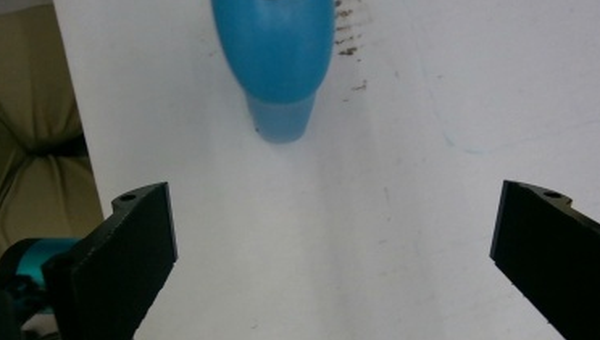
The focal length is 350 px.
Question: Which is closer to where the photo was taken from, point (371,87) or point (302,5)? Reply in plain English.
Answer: Should be point (302,5).

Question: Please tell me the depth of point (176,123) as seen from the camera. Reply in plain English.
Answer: Depth: 295 millimetres.

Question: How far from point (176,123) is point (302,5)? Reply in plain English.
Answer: About 194 millimetres.

